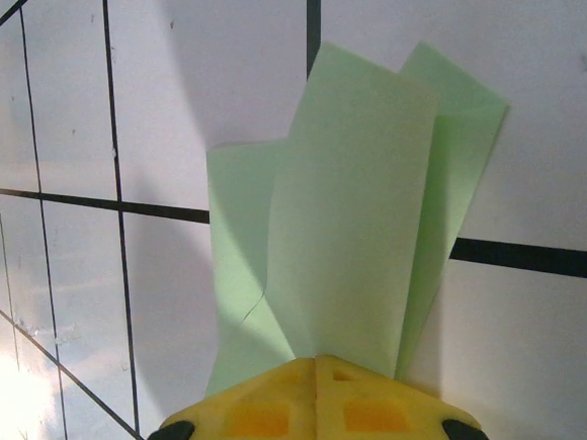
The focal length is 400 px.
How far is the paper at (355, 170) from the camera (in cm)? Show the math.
Actual size ≈ 6.3 cm
Edges: (355, 56), (357, 363)
Size in the image = √((357 − 355)² + (363 − 56)²) = 307 px
Distance = focal length × actual size ÷ size in the image = 400 × 6.3 ÷ 307 = 8.2 cm
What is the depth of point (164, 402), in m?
0.151
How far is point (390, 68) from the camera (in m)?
0.074
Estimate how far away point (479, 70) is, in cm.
6.4
